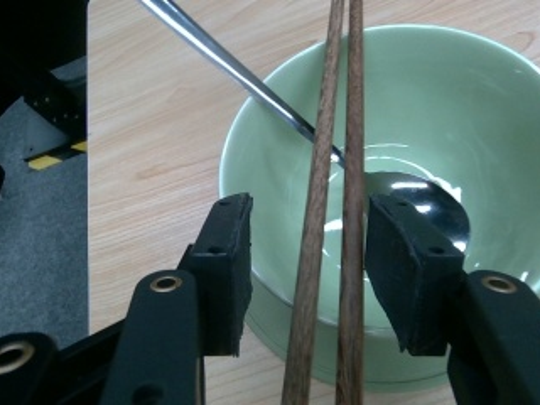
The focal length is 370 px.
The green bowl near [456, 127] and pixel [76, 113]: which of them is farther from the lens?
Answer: pixel [76, 113]
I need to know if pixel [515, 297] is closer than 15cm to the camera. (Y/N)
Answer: Y
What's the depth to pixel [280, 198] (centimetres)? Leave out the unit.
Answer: 17.6
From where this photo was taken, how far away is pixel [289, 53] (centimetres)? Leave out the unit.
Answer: 25.4
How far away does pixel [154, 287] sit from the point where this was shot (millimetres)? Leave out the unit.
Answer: 70
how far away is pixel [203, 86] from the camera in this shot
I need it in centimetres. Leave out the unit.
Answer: 26.0
